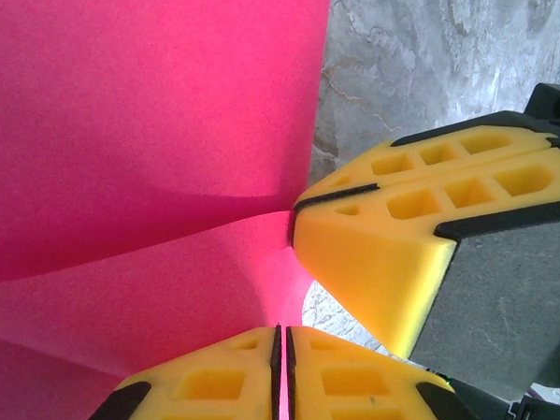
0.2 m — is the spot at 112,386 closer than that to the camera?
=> yes
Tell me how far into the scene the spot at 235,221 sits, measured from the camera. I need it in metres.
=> 0.089 m
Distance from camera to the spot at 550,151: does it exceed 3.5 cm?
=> yes
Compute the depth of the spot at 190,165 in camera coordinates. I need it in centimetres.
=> 7.6 cm
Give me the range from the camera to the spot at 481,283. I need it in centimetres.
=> 7.2 cm
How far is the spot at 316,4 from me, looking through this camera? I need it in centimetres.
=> 9.2 cm
